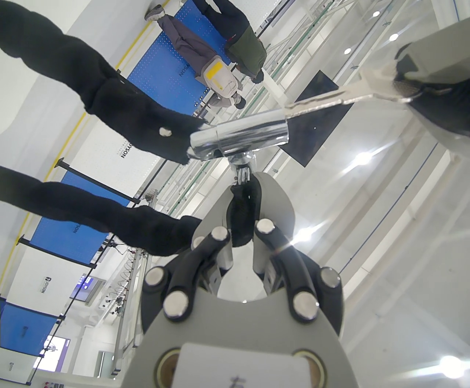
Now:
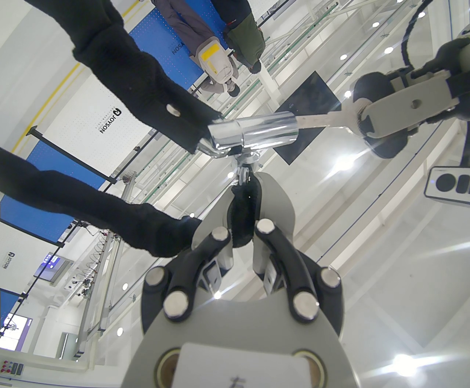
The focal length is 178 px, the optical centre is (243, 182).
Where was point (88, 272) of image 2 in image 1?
[120, 290]
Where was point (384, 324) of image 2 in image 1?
[427, 325]
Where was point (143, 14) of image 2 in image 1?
[149, 42]
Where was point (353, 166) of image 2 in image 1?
[373, 160]
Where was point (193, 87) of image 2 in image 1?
[202, 104]
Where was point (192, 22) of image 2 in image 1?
[195, 45]
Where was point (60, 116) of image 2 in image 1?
[84, 147]
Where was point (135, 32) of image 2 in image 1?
[143, 62]
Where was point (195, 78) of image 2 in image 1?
[202, 96]
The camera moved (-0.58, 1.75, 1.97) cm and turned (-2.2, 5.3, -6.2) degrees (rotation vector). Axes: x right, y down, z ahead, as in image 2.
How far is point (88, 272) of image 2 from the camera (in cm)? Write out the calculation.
Same point in image 1: (120, 290)
Lens distortion: too large to triangulate
Estimated depth: about 515.0 cm
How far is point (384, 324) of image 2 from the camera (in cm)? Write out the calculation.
Same point in image 1: (427, 325)
Lens distortion: too large to triangulate
Estimated depth: about 248.7 cm
